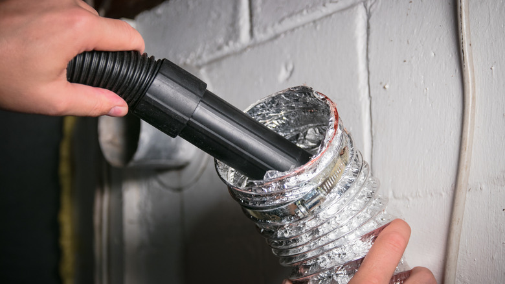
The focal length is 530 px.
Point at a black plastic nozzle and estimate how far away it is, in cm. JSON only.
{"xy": [187, 109], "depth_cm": 49.9}
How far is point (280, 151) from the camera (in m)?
0.55
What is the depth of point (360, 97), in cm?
68.3
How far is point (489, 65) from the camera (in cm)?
57.4
